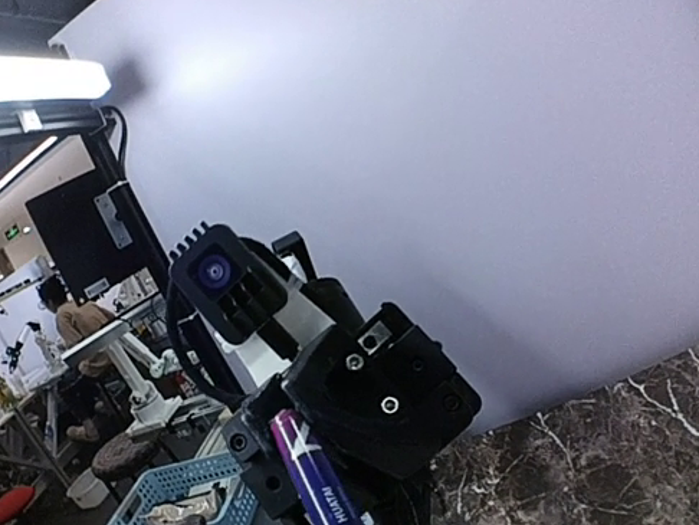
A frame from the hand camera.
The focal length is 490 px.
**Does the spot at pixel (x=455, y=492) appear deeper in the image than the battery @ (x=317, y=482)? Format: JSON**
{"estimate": true}

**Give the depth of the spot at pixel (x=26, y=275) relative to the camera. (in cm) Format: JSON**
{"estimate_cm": 341.7}

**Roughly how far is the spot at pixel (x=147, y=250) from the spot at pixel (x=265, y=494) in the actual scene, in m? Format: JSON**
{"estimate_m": 0.656}

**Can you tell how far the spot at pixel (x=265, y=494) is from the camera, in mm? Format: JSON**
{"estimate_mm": 198}

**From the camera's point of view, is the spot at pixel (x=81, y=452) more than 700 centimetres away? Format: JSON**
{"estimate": false}

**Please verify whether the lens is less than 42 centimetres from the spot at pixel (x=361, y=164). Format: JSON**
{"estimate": false}

